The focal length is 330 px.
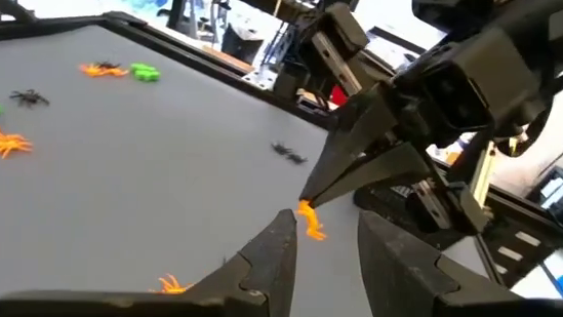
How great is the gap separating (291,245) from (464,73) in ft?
0.512

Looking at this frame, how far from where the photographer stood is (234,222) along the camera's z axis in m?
0.331

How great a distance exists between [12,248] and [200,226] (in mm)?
136

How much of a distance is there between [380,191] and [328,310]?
0.594ft

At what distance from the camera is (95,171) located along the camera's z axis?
317mm

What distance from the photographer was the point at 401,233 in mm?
82

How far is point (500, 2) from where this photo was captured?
0.235 meters

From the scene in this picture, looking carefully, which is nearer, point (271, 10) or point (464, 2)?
point (464, 2)

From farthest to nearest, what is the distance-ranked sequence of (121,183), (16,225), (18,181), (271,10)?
1. (271,10)
2. (121,183)
3. (18,181)
4. (16,225)

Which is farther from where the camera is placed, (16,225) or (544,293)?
(544,293)

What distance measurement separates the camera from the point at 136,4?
9.865 feet

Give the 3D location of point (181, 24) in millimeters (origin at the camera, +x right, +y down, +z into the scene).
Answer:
(-655, -876, 2193)

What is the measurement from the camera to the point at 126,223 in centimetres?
28.1

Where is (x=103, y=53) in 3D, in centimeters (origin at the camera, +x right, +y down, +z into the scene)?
(-28.3, -16.5, 53.1)

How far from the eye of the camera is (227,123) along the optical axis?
494 mm

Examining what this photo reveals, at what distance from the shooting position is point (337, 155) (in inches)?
8.47

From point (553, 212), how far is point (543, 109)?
61.2 cm

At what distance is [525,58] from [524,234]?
0.542 m

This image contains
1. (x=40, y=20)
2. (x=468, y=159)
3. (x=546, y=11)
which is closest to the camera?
(x=546, y=11)

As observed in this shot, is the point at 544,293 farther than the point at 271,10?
Yes

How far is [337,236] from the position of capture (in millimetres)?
373

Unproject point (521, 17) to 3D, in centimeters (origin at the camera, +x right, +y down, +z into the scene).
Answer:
(15.4, -9.0, 21.1)

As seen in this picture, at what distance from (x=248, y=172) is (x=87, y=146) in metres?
0.175
